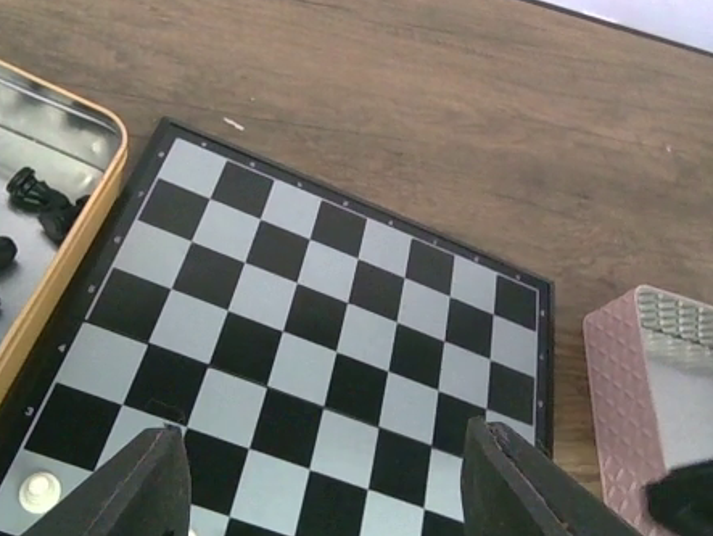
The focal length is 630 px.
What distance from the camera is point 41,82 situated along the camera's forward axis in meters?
0.305

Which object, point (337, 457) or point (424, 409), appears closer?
point (337, 457)

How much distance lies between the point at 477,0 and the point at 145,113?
0.367 meters

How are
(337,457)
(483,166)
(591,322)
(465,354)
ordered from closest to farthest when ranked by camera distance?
(337,457) → (465,354) → (591,322) → (483,166)

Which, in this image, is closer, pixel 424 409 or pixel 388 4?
pixel 424 409

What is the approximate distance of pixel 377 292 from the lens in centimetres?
37.6

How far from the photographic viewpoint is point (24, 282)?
30.8 centimetres

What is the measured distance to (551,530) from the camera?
0.064 meters

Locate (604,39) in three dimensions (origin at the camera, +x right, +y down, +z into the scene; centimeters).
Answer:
(26.2, -24.2, 66.4)

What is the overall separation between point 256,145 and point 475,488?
0.351m

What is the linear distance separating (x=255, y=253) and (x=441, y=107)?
9.12 inches

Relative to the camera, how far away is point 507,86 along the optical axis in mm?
555

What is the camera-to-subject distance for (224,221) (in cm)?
35.7

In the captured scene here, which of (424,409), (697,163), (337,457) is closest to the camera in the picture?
(337,457)

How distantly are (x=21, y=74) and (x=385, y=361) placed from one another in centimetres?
24.3

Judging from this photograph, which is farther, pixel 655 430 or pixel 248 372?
pixel 655 430

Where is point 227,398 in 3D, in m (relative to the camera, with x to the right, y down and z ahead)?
(-0.063, 0.064, 0.310)

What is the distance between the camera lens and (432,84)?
0.516m

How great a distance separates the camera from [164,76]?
0.410 metres

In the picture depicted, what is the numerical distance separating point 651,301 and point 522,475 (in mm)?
406

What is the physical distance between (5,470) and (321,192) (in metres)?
0.227

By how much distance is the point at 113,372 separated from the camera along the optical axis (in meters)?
0.294

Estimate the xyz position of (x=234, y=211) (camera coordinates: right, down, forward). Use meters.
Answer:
(-0.071, -0.033, 0.363)
